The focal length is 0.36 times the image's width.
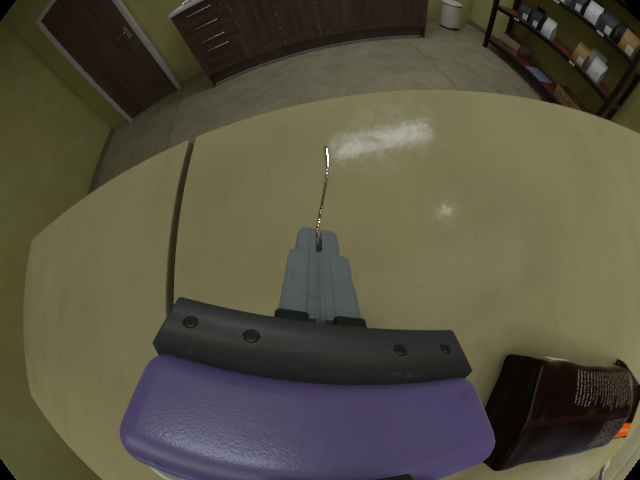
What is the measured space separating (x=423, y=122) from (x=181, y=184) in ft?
1.224

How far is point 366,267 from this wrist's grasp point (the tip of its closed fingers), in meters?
0.091

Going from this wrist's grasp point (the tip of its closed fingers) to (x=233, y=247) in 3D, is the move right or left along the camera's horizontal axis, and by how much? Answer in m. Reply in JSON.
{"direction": "left", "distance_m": 0.097}

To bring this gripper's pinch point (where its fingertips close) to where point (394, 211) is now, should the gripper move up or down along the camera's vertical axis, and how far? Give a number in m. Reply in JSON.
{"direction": "up", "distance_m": 0.035}

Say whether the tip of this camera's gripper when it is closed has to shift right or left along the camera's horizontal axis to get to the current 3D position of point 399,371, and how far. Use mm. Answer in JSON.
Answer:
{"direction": "right", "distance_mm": 25}

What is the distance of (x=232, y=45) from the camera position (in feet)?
4.690

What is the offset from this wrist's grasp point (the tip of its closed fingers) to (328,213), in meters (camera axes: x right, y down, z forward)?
(0.013, -0.034, 0.098)

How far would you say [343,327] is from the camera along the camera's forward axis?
6.6cm

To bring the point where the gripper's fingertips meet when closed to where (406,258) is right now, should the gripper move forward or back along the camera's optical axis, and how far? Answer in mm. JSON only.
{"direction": "forward", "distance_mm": 69}

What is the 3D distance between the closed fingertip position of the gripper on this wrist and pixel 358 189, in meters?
0.127

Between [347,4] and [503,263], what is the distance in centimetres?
228.1

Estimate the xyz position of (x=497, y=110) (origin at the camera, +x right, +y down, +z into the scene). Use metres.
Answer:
(0.288, -0.210, 0.260)

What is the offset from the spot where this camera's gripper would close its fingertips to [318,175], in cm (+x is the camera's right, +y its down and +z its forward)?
(0.2, -8.1, 11.5)

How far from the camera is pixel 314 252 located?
12.1 centimetres

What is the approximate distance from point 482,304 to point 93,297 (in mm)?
607

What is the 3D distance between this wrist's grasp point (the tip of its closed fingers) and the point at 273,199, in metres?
0.137

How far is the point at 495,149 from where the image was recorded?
0.241 meters

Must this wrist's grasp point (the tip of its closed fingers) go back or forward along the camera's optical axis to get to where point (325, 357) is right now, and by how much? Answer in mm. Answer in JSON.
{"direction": "back", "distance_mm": 98}

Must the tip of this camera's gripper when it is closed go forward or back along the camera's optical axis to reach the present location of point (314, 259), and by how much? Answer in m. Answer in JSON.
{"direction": "back", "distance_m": 0.038}

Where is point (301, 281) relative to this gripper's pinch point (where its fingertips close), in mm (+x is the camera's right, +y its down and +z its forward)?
(-4, 12, -57)
